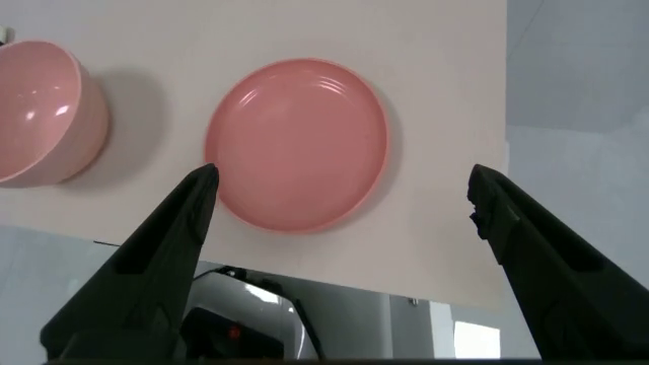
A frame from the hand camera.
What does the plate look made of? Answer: Glazed ceramic or glossy plastic
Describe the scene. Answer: A pink plate lies on a pale tabletop, with a deeper pink bowl or cup at the left edge. Two black gripper fingers reach in from the lower corners. Below the table edge there is a grey floor and a silver and black device with a cable.
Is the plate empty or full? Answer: Empty
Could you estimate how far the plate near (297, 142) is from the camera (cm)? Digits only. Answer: 32.1
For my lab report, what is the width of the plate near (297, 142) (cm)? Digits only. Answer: 17.1
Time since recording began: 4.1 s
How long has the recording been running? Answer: 4.1 s
